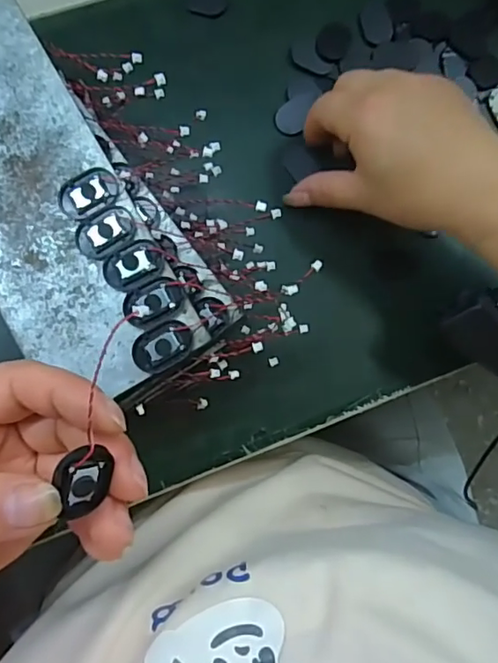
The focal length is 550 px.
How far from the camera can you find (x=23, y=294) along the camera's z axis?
0.258m

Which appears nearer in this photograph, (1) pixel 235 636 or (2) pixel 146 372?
(1) pixel 235 636

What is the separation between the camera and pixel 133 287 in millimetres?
255

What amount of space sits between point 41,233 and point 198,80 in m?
0.151

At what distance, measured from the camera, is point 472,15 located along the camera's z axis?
0.364 metres

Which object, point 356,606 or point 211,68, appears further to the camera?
point 211,68

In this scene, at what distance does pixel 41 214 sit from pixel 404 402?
446 mm

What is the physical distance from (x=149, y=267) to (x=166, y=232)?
24mm

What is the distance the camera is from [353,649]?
0.703ft

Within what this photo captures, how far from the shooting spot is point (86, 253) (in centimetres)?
25.7

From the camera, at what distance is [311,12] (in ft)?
1.159

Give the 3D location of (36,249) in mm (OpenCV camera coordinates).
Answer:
(-100, -39, 259)

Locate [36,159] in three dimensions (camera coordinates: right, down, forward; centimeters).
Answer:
(-10.1, -8.2, 26.0)

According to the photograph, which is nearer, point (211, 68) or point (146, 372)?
point (146, 372)

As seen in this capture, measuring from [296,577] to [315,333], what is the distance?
0.145 meters

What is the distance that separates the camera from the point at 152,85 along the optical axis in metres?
0.275

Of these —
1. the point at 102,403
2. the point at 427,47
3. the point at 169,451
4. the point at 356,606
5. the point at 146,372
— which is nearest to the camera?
the point at 102,403

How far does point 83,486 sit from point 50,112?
0.178 metres

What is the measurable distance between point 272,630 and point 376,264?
0.689ft

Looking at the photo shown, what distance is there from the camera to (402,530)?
286 mm

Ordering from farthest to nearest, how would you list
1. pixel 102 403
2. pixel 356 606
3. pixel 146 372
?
pixel 146 372 > pixel 356 606 > pixel 102 403

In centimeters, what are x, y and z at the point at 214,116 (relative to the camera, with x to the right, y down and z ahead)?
(-2.2, -13.4, 33.9)

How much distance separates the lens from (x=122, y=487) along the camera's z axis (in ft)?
0.614
